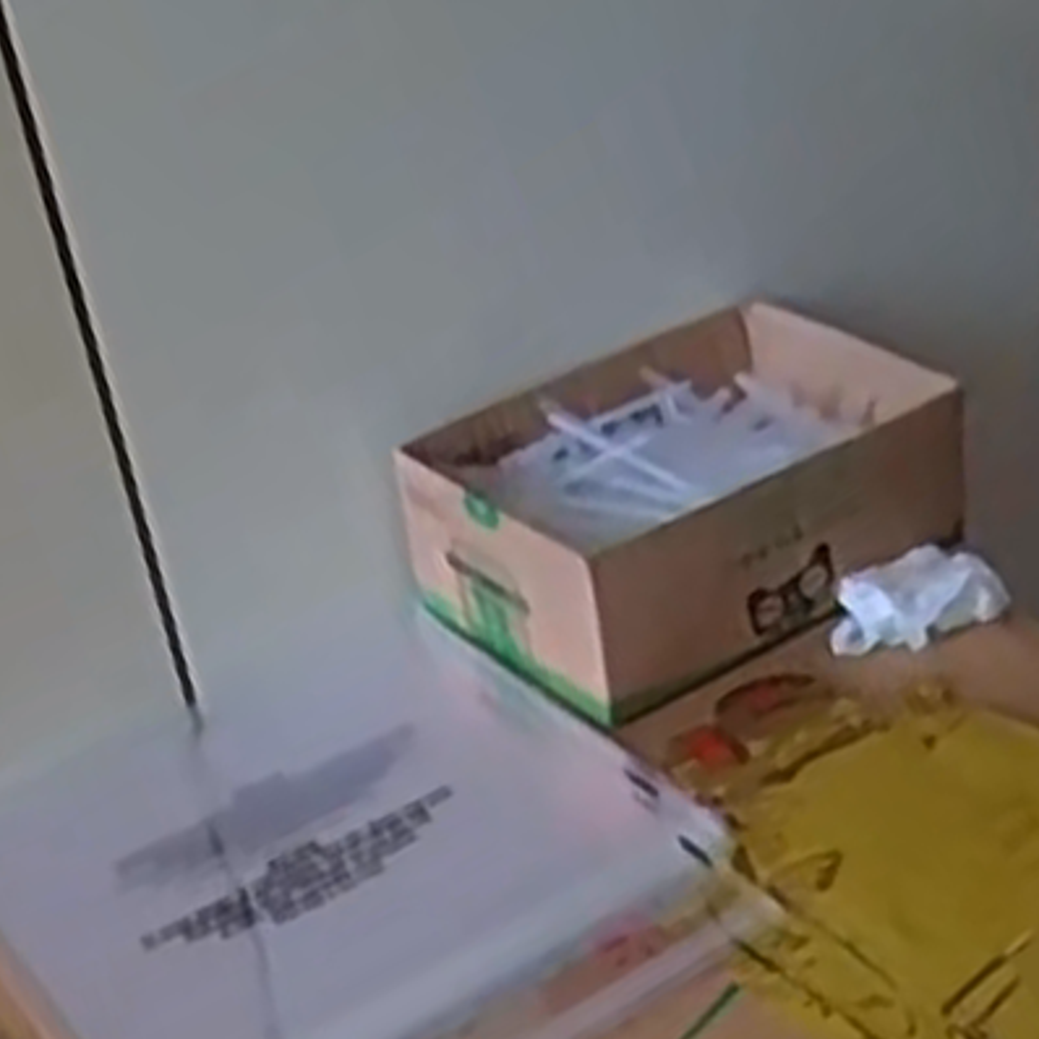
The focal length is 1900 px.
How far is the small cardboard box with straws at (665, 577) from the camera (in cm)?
74.9
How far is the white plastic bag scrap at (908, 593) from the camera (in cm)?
70.5
